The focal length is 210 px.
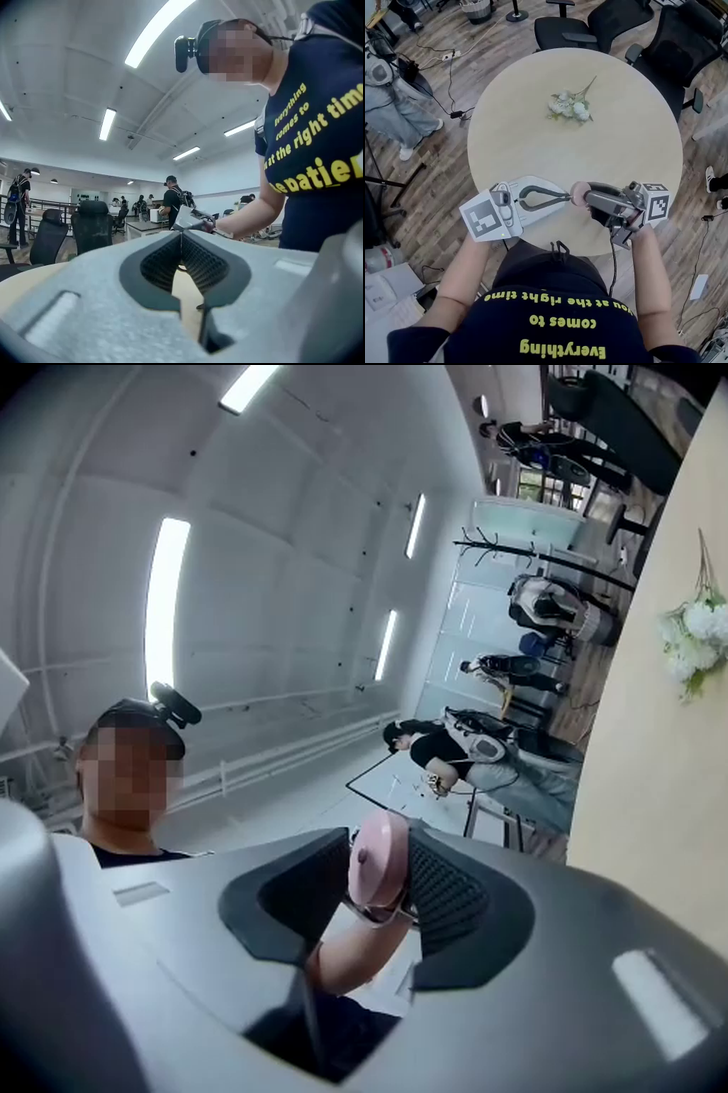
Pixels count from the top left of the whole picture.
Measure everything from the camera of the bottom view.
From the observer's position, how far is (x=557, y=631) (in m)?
2.149

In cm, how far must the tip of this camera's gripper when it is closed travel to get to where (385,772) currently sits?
178.1

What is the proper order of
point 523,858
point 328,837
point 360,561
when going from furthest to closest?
point 360,561, point 328,837, point 523,858

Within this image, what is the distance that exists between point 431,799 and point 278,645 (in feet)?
8.938

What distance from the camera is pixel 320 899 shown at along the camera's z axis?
0.077 metres

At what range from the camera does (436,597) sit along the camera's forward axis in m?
3.857

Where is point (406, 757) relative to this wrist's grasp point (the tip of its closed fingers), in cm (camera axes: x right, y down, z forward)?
(43.3, 25.4, 208.3)

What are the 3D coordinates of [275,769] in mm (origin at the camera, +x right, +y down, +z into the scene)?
(-996, 452, 2313)

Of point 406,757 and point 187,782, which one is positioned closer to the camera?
point 187,782

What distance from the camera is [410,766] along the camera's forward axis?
6.714 feet

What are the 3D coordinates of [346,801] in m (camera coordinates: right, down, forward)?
(-0.236, 0.928, 2.703)

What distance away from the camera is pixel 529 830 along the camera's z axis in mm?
1772

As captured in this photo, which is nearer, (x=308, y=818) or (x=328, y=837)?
(x=328, y=837)

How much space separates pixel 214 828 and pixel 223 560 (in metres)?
2.779

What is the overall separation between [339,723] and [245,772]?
231.1 cm

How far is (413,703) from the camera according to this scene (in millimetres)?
4651

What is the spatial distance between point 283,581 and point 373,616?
2025 mm

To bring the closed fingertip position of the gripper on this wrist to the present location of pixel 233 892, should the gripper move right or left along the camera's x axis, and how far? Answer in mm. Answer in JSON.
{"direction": "left", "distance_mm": 41}

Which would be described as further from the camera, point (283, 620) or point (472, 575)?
point (472, 575)

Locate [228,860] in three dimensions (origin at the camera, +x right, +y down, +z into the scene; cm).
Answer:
(-4.7, 4.5, 6.1)

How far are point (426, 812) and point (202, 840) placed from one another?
6.665ft

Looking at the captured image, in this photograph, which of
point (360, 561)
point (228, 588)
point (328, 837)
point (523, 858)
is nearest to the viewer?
point (523, 858)

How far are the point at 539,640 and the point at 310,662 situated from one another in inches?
146.97

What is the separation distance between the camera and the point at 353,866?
0.106m

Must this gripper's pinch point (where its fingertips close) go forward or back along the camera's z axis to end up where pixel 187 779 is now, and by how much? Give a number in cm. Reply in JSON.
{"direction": "forward", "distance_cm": 146.4}

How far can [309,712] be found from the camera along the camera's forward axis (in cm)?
363.6

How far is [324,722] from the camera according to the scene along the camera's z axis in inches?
153.32
